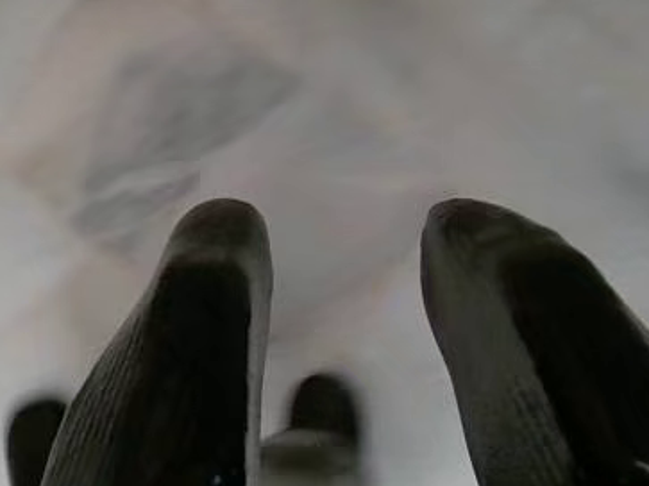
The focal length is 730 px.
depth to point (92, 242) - 68.8 centimetres
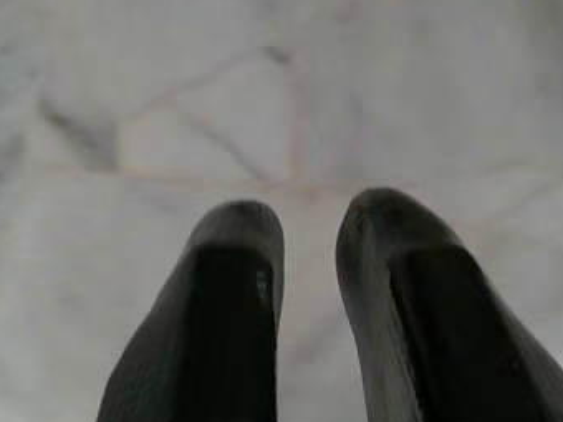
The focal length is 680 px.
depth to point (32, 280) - 70.0 centimetres
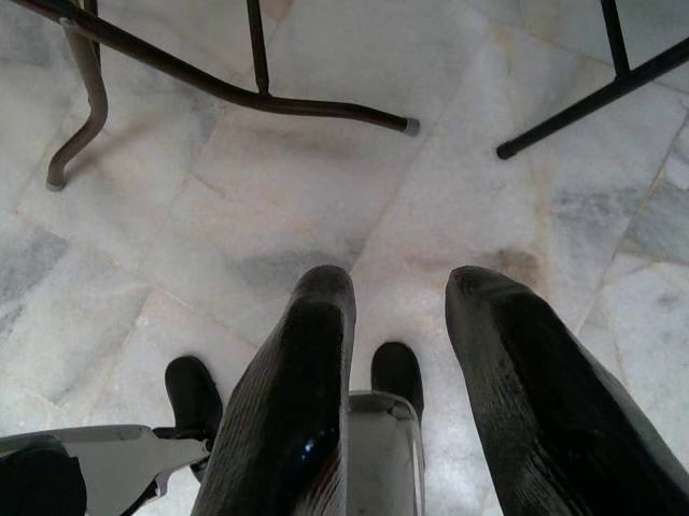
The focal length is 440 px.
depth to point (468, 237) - 65.4 centimetres
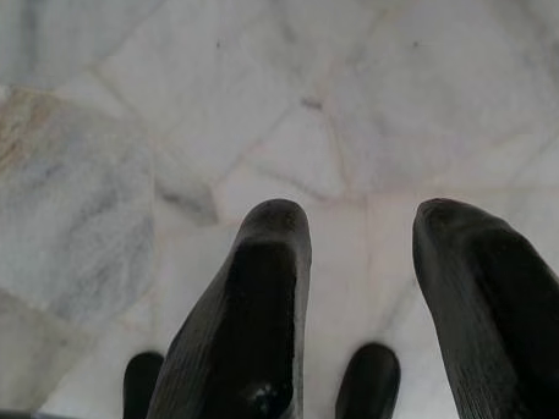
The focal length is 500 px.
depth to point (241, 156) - 76.1 centimetres
